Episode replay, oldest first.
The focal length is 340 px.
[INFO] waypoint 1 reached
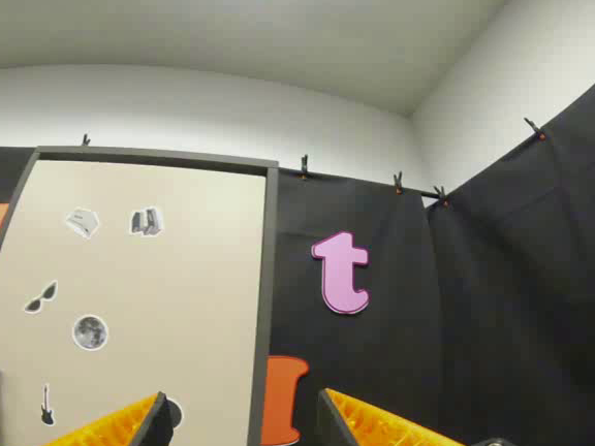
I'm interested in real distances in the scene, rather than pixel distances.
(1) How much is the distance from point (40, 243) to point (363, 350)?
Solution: approximately 2.4 feet
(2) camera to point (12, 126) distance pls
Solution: approximately 4.2 feet
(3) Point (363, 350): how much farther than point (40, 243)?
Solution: approximately 1.3 feet
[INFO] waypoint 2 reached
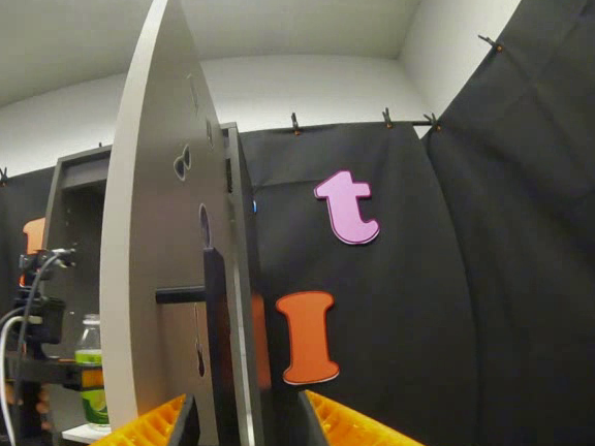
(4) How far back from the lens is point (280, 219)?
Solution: approximately 2.5 feet
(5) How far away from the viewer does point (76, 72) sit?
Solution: approximately 5.2 feet
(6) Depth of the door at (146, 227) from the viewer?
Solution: approximately 0.4 feet
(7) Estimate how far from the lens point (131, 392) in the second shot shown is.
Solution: approximately 0.3 feet
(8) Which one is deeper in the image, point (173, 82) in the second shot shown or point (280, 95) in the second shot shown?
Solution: point (280, 95) in the second shot shown
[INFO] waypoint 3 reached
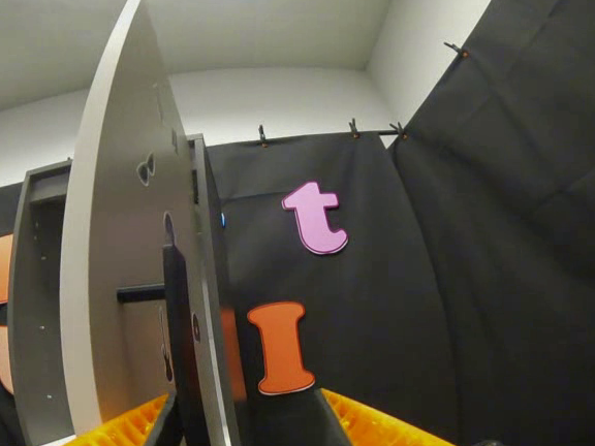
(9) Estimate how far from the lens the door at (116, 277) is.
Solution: approximately 0.4 feet
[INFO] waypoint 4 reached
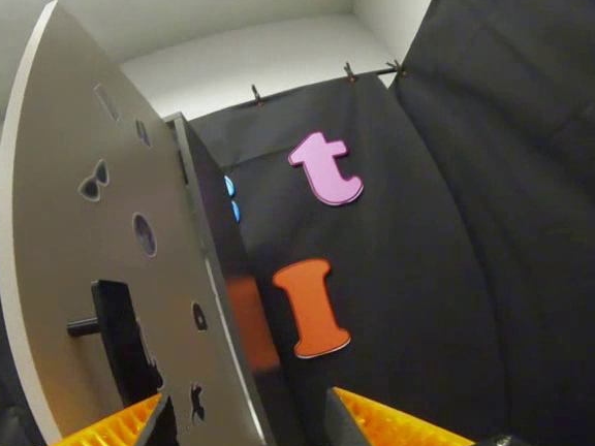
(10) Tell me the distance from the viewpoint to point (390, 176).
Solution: approximately 2.4 feet
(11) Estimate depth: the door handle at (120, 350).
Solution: approximately 0.4 feet
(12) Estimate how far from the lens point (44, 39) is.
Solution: approximately 0.5 feet
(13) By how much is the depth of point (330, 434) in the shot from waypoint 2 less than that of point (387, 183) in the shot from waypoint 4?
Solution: 2.1 feet
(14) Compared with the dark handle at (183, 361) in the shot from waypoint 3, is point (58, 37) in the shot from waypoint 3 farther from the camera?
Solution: yep
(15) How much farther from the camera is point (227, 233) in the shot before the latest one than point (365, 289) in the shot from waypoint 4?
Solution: 0.3 feet
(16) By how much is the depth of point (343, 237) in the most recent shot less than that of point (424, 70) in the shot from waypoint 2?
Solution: 2.9 feet
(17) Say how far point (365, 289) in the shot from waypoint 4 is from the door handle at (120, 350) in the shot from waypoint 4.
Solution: approximately 1.9 feet
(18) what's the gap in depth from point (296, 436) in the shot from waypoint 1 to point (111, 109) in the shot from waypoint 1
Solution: approximately 3.0 feet
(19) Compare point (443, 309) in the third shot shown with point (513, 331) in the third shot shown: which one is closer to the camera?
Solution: point (513, 331) in the third shot shown
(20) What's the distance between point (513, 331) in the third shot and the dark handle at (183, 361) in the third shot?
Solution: approximately 2.2 feet
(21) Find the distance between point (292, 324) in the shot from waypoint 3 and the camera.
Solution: approximately 2.2 feet
